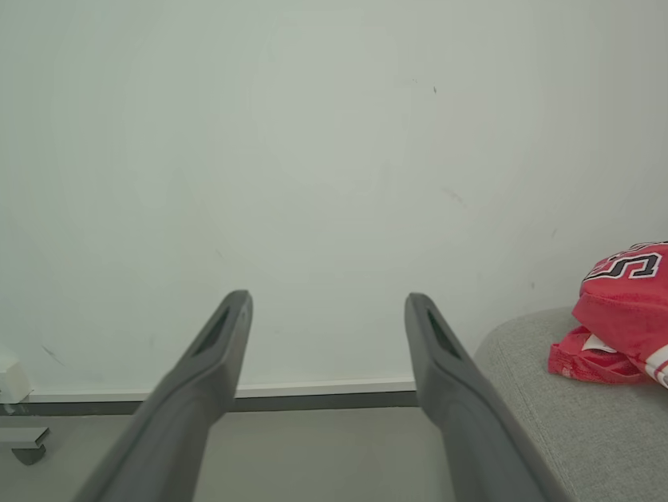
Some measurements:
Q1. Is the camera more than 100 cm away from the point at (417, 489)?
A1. No

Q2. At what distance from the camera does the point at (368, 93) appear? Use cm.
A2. Looks like 60.8 cm.

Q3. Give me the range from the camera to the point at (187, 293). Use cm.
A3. Its depth is about 76.6 cm.

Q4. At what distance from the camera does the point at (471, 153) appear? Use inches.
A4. The point at (471, 153) sits about 24.3 in away.

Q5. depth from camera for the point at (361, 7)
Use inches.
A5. Roughly 22.5 in from the viewpoint.

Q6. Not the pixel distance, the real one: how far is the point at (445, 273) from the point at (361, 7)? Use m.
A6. It comes to 0.432 m.

